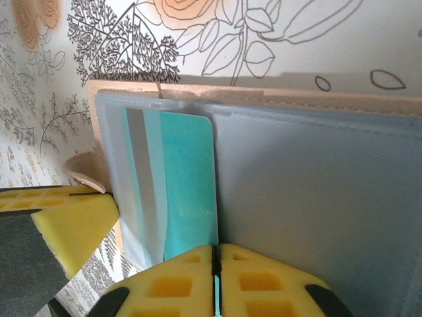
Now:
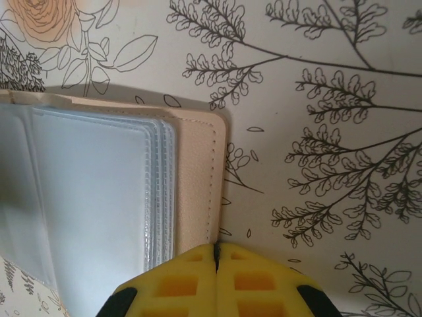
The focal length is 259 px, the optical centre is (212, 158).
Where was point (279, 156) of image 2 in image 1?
out of view
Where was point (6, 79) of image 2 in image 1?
[136, 71]
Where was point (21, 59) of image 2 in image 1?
[155, 45]
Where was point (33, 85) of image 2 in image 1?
[166, 75]
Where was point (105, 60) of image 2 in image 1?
[271, 30]
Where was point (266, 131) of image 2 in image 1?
out of view
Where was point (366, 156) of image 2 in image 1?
out of view
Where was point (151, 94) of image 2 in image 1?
[345, 72]
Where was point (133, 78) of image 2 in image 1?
[315, 51]
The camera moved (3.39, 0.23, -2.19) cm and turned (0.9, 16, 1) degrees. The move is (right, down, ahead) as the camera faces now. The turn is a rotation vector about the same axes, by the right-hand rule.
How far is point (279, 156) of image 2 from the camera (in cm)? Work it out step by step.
Match in image 1: out of view, so can't triangulate
Depth by eye ≈ 7.5 cm
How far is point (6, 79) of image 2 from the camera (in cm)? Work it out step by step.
Match in image 1: (136, 71)
Lens distortion: small
Without the rotation = (136, 71) rotated by (-0.9, -16, -1) degrees = (47, 66)
Shift in x = 47 − 6 = 41 px
Pixels from centre = 47 − 212 = -165 px
Depth = (focal length × move right − pixels from centre × move ahead) / shift = (259 × 3.39 − (-165) × (-2.19)) / 41 = (878.01 − 361.35) / 41 = 516.66 / 41 = 12.6 cm
